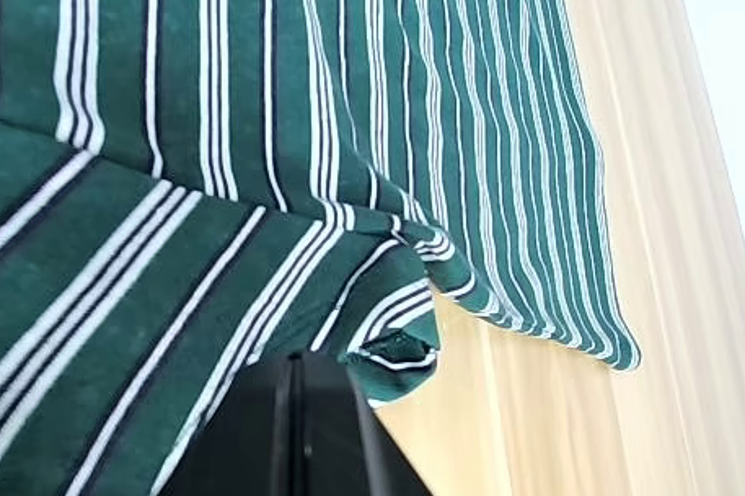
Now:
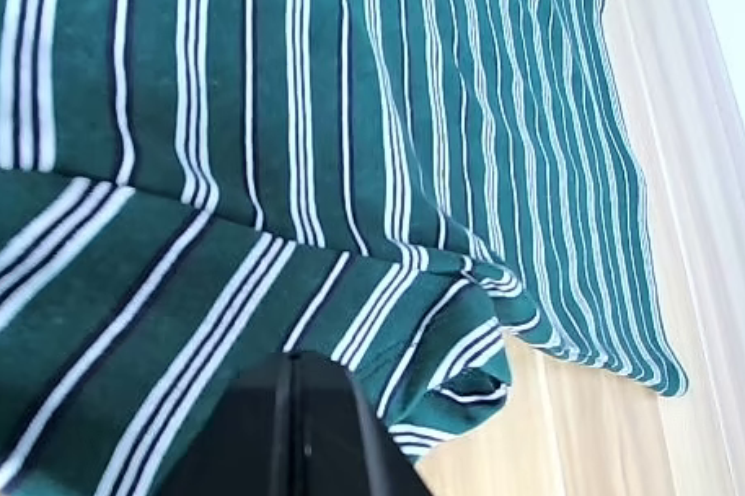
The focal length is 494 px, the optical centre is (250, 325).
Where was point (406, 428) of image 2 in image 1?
hidden
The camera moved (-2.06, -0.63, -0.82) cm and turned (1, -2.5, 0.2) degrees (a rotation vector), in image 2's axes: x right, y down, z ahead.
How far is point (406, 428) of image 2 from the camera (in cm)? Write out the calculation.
Match in image 1: hidden, so can't triangulate
Depth by eye: about 17.0 cm
